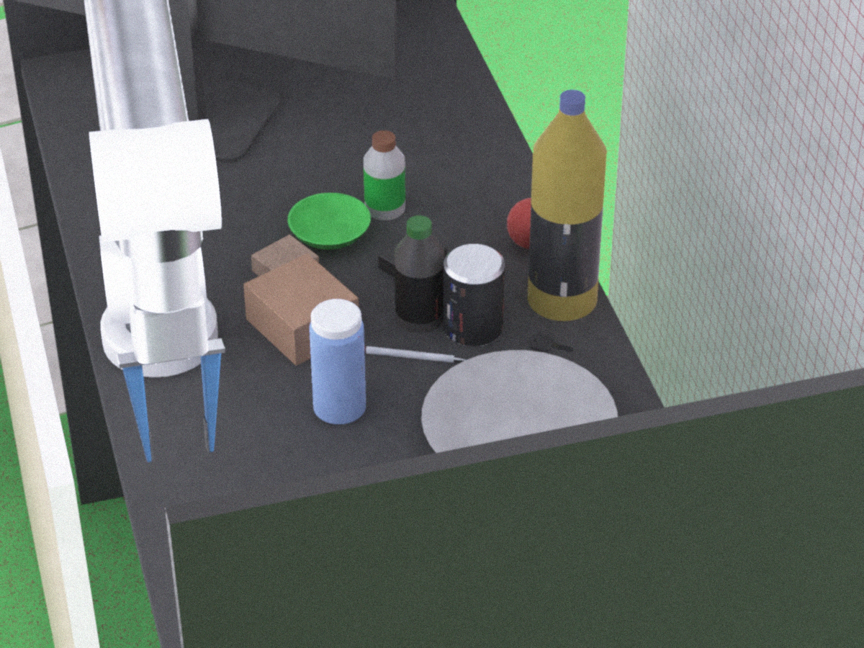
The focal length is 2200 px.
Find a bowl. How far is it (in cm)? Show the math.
Pixel: (329, 220)
Edge pixels: (288, 221), (369, 221)
Apparent size = 369 - 288 = 81 px
Real size ≈ 10.6 cm
Distance from the camera = focal length * real size / apparent size = 2200 * 10.6 / 81 = 287.9 cm
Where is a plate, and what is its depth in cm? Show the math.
Pixel: (510, 399)
Edge pixels: (421, 411), (594, 376)
Apparent size = sqrt((594 - 421)^2 + (411 - 376)^2) = 177 px
Real size ≈ 21.4 cm
Distance from the camera = focal length * real size / apparent size = 2200 * 21.4 / 177 = 266.0 cm
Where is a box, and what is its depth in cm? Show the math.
Pixel: (291, 303)
Edge pixels: (264, 335), (325, 269)
Apparent size = sqrt((325 - 264)^2 + (335 - 269)^2) = 90 px
Real size ≈ 11.0 cm
Distance from the camera = focal length * real size / apparent size = 2200 * 11.0 / 90 = 268.9 cm
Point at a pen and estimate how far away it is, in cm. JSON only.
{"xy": [412, 354], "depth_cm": 268.3}
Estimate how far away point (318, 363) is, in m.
2.542
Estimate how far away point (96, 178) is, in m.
2.103
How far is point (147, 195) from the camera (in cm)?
211.2
